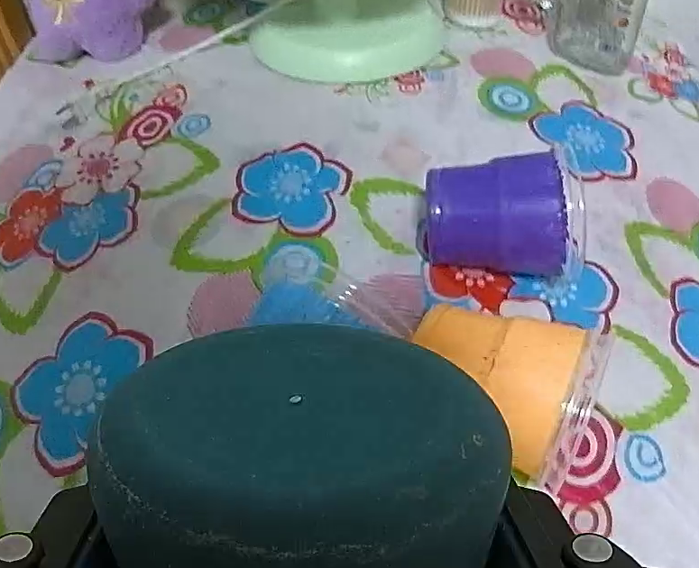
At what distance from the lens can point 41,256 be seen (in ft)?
1.093

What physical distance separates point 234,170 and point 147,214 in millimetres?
67

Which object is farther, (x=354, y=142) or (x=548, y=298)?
(x=354, y=142)

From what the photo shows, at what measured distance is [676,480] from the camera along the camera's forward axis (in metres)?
0.239

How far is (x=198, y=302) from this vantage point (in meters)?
0.309

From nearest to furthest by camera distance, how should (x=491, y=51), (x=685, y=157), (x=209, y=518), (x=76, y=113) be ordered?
(x=209, y=518) < (x=685, y=157) < (x=76, y=113) < (x=491, y=51)

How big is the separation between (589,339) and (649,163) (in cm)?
23.5

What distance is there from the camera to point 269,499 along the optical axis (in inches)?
2.60

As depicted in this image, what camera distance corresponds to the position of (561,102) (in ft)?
1.359

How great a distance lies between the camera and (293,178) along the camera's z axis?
0.365m

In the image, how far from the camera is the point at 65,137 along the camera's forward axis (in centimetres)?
40.5

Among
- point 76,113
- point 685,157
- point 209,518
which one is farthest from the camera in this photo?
point 76,113

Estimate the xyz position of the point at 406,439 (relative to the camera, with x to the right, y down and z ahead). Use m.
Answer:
(0.008, 0.022, 0.078)

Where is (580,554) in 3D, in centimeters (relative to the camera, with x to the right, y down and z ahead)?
(3.7, 4.2, 7.4)

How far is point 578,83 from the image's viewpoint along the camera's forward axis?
0.431m

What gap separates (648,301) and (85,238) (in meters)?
0.362

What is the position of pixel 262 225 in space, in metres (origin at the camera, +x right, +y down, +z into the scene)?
(-0.054, -0.036, 0.340)

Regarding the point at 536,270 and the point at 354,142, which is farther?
the point at 354,142

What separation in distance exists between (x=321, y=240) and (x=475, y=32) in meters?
0.292

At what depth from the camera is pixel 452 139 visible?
38.5 cm

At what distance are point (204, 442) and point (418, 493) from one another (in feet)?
0.101

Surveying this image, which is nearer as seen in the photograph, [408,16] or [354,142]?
[354,142]

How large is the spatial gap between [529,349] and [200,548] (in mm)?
176
